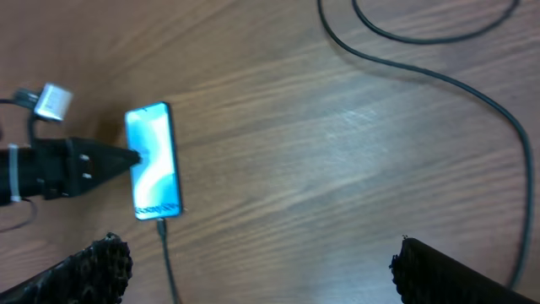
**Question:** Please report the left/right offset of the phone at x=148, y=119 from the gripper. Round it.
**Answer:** Close to 0.17 metres left.

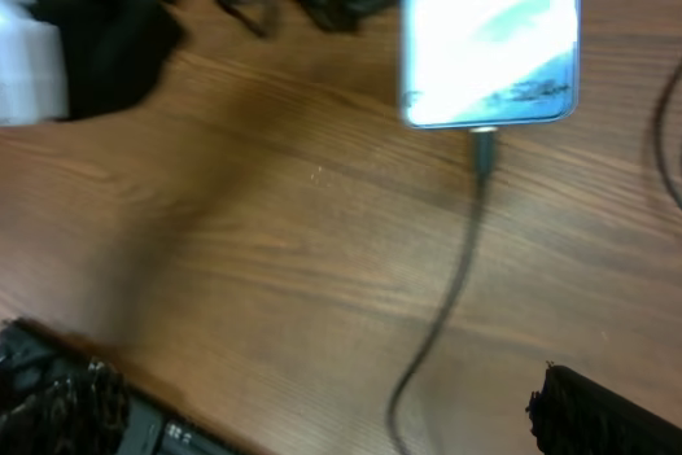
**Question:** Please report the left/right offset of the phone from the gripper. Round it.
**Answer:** Close to 0.07 metres right.

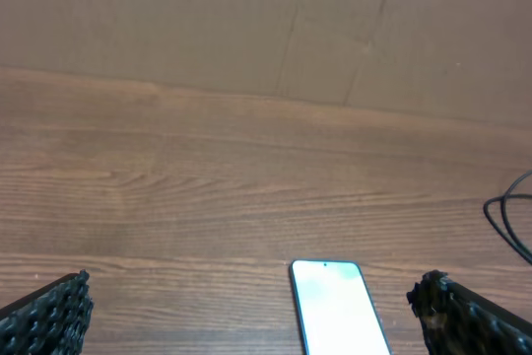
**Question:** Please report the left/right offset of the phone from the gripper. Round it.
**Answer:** Close to 0.09 metres right.

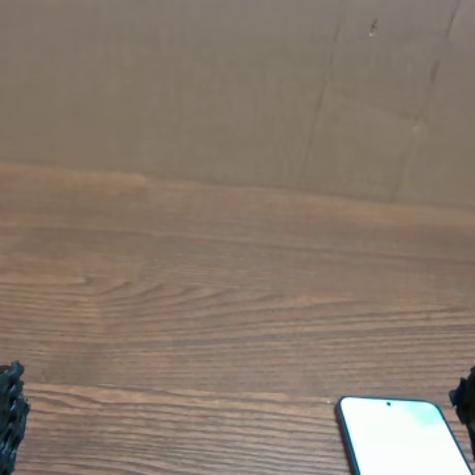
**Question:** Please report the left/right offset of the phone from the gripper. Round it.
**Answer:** Close to 0.11 metres right.

